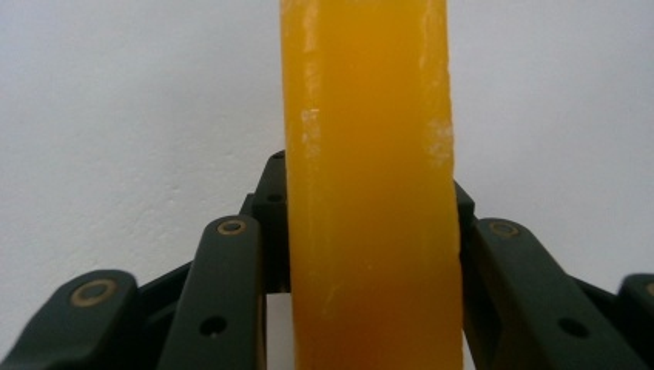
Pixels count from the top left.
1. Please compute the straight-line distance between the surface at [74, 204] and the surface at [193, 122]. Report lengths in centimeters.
~5 centimeters
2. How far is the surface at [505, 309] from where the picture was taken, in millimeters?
~60 millimeters
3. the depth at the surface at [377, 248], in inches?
~3 inches
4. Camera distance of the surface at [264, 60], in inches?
~5 inches
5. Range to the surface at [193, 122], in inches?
~5 inches
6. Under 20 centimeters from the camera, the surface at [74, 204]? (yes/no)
yes
